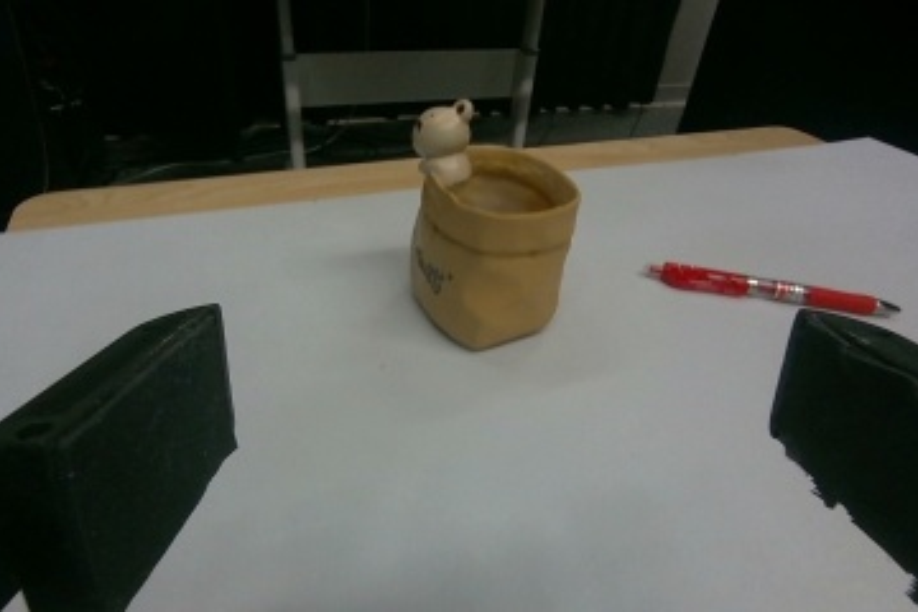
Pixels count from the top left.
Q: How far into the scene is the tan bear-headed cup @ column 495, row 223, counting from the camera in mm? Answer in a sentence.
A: In camera coordinates, the tan bear-headed cup @ column 495, row 223 has a depth of 237 millimeters.
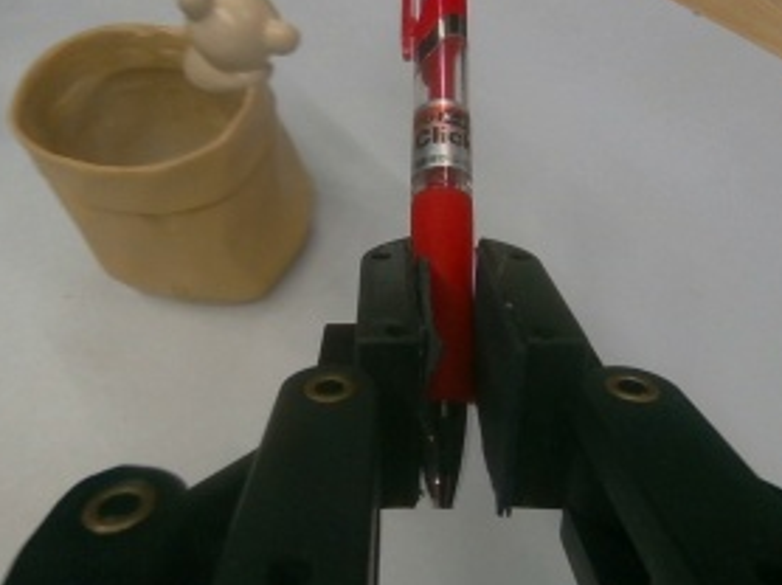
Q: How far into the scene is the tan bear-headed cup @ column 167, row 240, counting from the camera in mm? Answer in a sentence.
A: In camera coordinates, the tan bear-headed cup @ column 167, row 240 has a depth of 192 millimeters.
